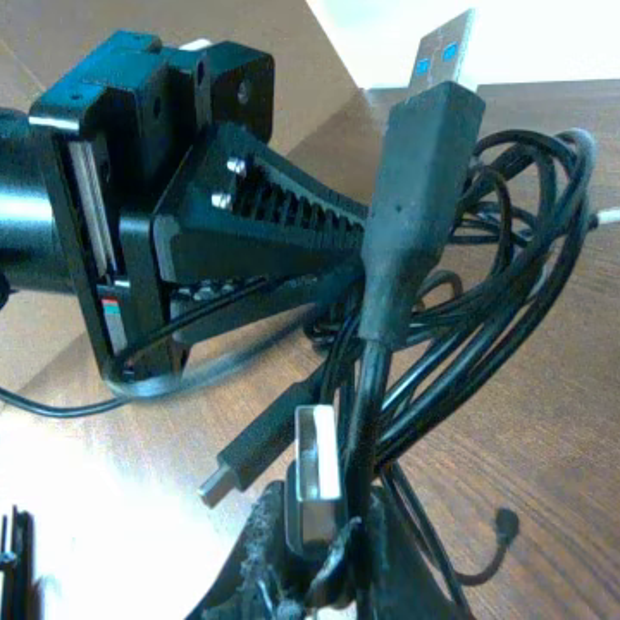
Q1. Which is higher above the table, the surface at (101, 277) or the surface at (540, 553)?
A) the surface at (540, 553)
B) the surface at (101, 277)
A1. B)

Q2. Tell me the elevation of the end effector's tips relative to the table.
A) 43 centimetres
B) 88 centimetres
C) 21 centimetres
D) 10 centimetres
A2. C)

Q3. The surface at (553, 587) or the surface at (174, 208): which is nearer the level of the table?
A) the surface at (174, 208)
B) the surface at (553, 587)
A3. B)

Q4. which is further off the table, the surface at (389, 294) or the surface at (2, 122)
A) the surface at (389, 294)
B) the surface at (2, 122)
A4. B)

